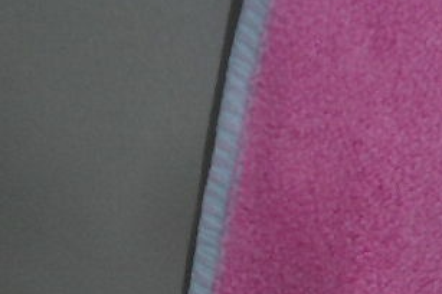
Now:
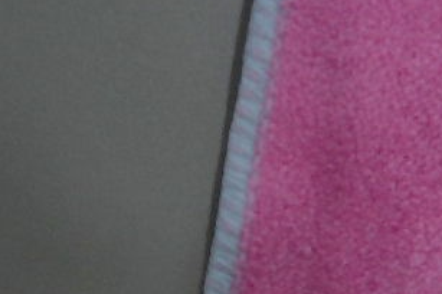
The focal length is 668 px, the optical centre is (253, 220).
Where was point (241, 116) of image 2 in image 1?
[213, 180]
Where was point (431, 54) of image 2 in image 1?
[383, 125]
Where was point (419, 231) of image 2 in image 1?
[373, 281]
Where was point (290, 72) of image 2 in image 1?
[257, 142]
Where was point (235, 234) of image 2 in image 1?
[207, 285]
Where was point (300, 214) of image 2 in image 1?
[266, 267]
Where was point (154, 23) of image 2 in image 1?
[137, 101]
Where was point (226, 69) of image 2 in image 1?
[201, 140]
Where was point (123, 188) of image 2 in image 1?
[108, 245]
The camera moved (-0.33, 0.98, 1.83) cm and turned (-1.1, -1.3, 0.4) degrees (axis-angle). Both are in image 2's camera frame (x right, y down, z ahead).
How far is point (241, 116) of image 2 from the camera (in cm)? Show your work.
Match in image 1: (213, 180)
Lens distortion: small
Without the rotation = (213, 180) rotated by (1.1, 1.3, -0.4) degrees = (228, 167)
Shift in y = 167 - 116 = 51 px
Pixels from centre = 167 - 220 = -53 px
Depth = (focal length * move down - pixels from centre * move ahead) / shift = (668 * 0.98 - (-53) * 1.83) / 51 = (654.64 - (-96.99)) / 51 = 751.63 / 51 = 14.7 cm
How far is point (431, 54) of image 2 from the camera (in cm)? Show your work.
Match in image 1: (383, 125)
Lens distortion: small
Without the rotation = (383, 125) rotated by (1.1, 1.3, -0.4) degrees = (398, 110)
Shift in y = 110 - 54 = 56 px
Pixels from centre = 110 - 220 = -110 px
Depth = (focal length * move down - pixels from centre * move ahead) / shift = (668 * 0.98 - (-110) * 1.83) / 56 = (654.64 - (-201.3)) / 56 = 855.94 / 56 = 15.3 cm
